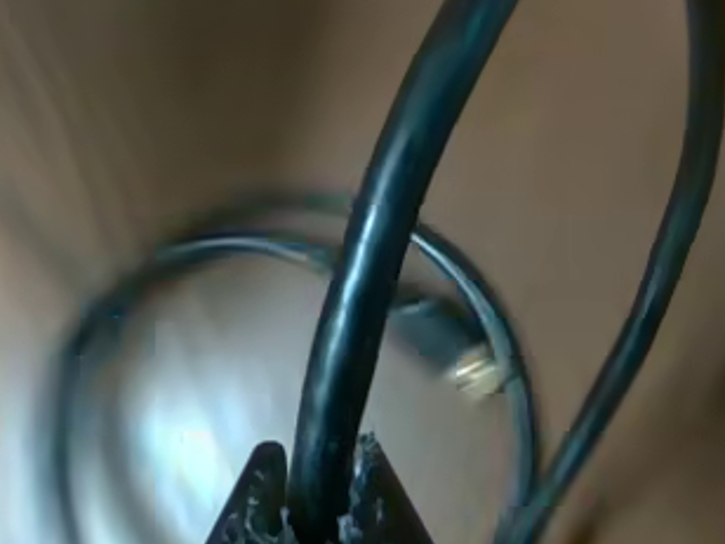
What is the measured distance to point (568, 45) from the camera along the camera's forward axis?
22.8 cm

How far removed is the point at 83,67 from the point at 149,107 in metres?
0.032

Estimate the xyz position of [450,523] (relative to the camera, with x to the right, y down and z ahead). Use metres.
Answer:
(0.023, 0.068, 0.211)

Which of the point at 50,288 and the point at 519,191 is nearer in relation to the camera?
the point at 519,191

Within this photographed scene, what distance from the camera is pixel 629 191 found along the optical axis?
0.713 feet

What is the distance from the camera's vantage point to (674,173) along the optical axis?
21.6cm

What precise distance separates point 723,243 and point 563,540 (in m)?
0.089

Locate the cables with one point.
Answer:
(363,253)

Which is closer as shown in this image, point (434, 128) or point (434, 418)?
point (434, 128)

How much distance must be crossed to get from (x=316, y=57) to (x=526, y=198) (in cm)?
8.0

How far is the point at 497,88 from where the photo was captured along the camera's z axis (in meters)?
0.229

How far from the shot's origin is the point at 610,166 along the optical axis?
22.0cm

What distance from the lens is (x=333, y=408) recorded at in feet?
0.270

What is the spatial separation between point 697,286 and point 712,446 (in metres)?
0.041

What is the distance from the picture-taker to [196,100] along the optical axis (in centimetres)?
24.7

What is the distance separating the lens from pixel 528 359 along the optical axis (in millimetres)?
215

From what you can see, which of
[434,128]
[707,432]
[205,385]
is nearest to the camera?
[434,128]

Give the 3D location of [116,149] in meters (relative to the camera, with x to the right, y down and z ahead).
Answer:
(-0.083, -0.041, 0.249)
